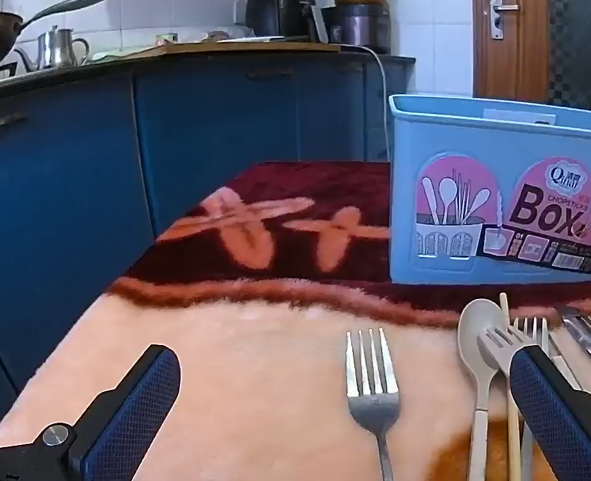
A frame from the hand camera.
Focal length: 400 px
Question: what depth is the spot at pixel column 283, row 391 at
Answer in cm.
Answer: 17.8 cm

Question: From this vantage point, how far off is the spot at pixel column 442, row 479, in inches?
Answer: 4.9 in

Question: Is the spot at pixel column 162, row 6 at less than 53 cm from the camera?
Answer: no

